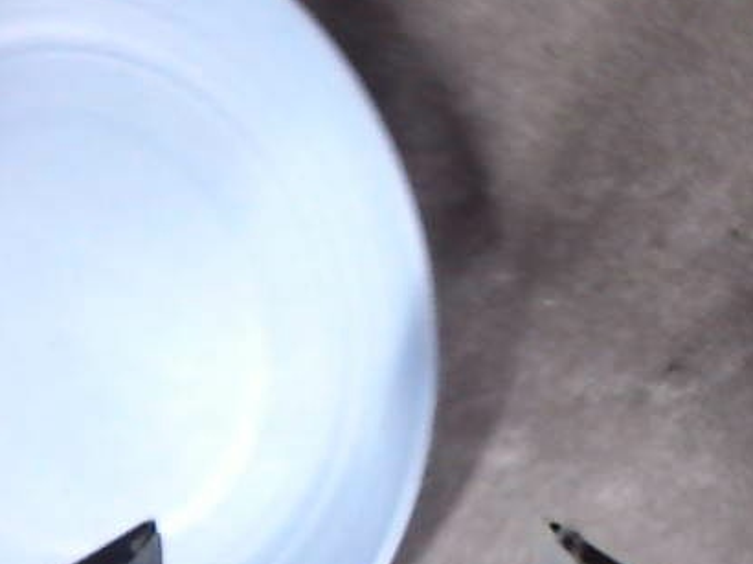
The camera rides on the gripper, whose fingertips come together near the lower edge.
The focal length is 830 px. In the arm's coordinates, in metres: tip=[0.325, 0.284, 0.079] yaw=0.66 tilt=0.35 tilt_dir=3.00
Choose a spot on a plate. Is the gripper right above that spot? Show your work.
Plate: pixel (98, 274)
Spot straight below the gripper: (404, 492)
Offset right in the picture ≈ -0.081 m
Offset up in the picture ≈ 0.043 m
Picture right, in the arm's axes = (cos(yaw), sin(yaw)) = (cos(0.66), sin(0.66)) = (0.790, 0.613)
Picture up, in the arm's axes = (-sin(yaw), cos(yaw)) = (-0.613, 0.790)
Move = offset right × picture right + offset up × picture up = -0.081 × (0.790, 0.613) + 0.043 × (-0.613, 0.790) = (-0.090, -0.016) m
Goal = tip + move = (0.325, 0.284) + (-0.090, -0.016) = (0.235, 0.268) m
Length of the move = √((-0.090)² + (-0.016)²) = 0.091 m
Lined up (within 0.02 m)? 0.091 ≥ 0.02, so no
